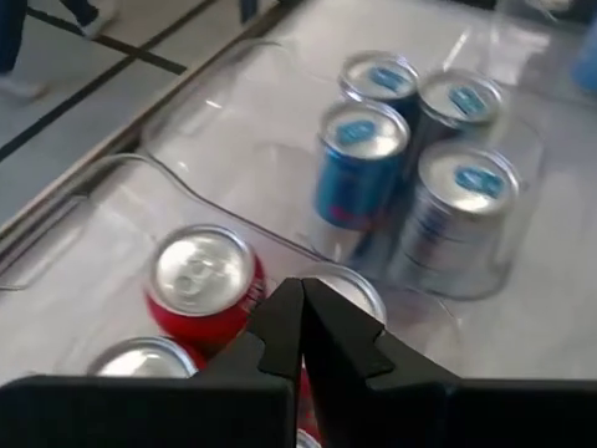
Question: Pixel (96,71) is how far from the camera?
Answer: 1938 mm

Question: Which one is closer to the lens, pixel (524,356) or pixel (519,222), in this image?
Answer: pixel (524,356)

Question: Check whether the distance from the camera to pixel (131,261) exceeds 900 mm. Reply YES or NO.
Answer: NO

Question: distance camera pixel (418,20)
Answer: 589 mm

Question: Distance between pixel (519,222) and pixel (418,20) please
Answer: 355 mm

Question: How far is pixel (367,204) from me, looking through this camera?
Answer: 278 mm

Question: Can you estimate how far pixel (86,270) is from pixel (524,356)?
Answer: 370 mm

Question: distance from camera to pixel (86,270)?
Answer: 352 mm

